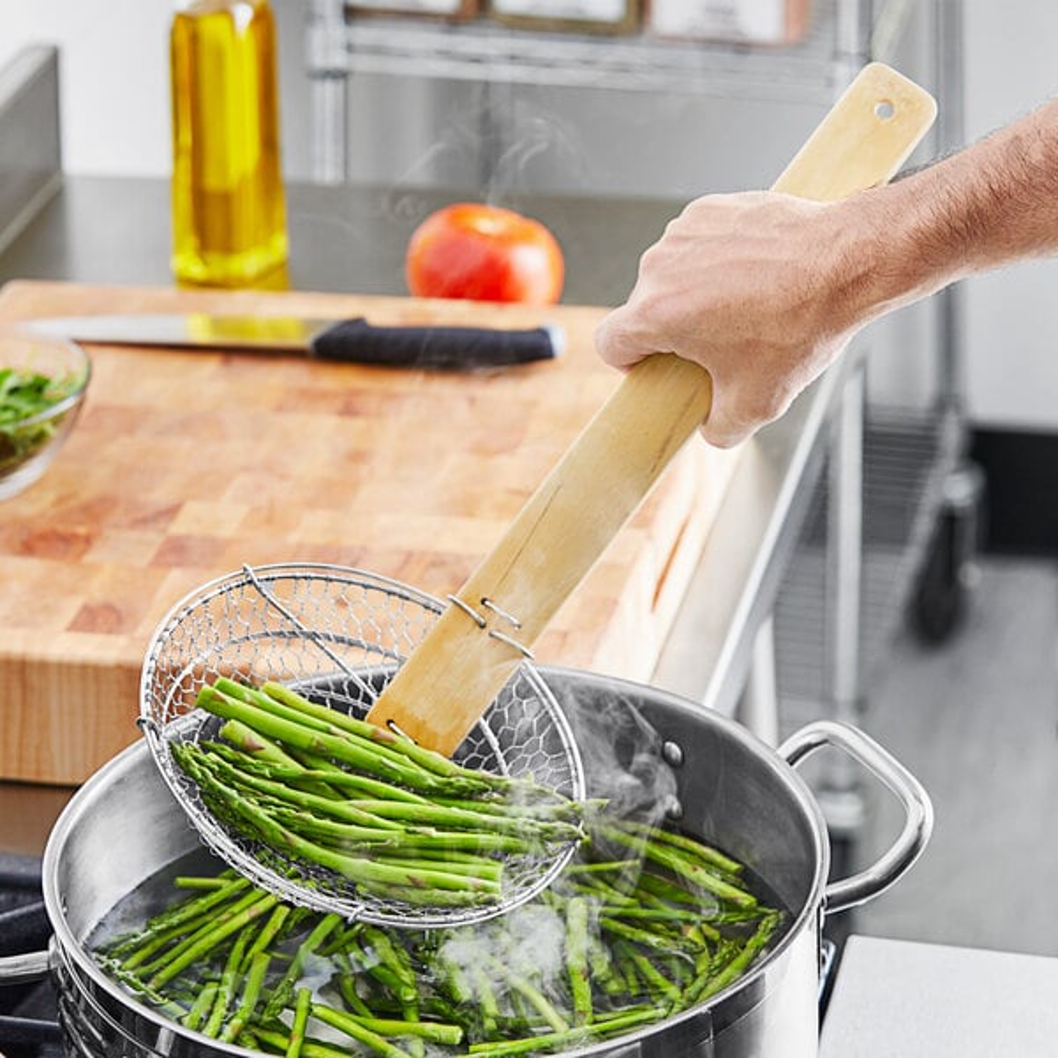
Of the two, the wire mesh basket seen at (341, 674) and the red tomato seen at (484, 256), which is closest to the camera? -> the wire mesh basket
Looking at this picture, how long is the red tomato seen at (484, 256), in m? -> 0.098 meters
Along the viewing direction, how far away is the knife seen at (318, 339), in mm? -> 1701 millimeters
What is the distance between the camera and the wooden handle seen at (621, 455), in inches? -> 45.3 inches
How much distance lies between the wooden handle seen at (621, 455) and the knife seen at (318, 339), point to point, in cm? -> 57.9 centimeters
